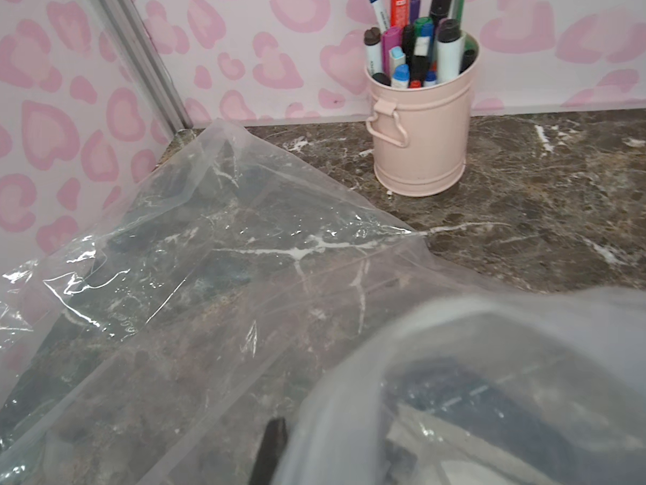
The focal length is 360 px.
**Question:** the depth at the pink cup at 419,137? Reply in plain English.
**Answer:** Approximately 32.1cm.

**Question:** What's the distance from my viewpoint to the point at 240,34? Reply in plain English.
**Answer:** I'd say 44.7cm.

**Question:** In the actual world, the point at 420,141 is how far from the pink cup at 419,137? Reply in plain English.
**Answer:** The distance is about 0.4cm.

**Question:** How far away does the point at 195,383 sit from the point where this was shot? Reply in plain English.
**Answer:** It's about 30.1cm away.

